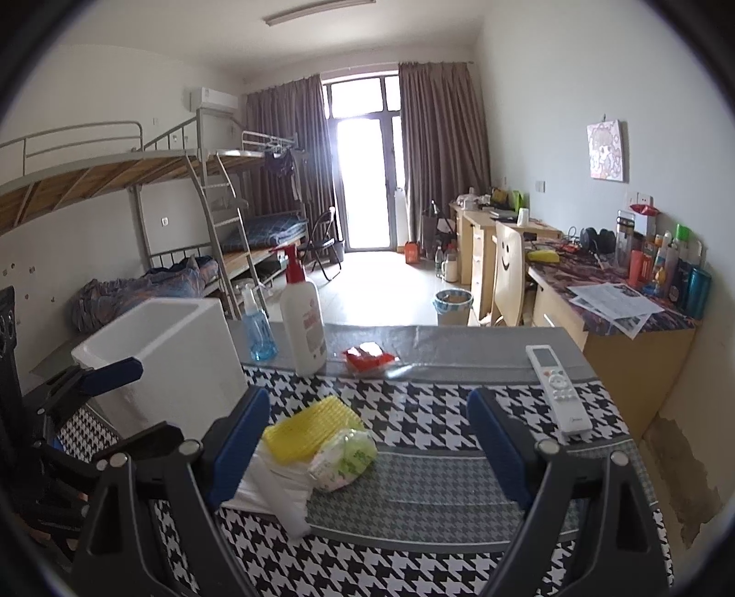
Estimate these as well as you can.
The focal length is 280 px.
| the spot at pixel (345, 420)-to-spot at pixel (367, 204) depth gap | 3.47m |
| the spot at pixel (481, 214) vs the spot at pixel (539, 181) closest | the spot at pixel (539, 181) |
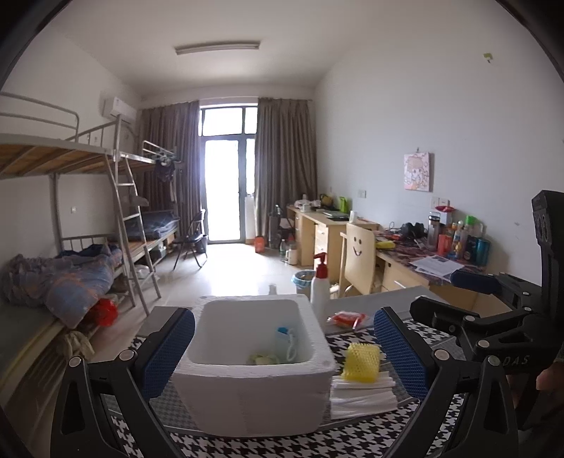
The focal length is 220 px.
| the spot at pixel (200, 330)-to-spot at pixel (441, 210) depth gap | 0.87m |
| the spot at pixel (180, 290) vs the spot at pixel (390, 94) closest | the spot at pixel (390, 94) |
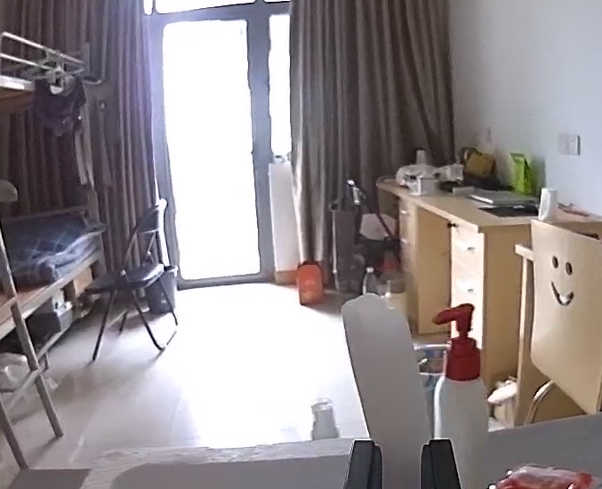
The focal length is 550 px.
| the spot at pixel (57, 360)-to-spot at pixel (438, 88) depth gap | 0.88m |
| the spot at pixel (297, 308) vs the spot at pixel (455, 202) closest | the spot at pixel (455, 202) |
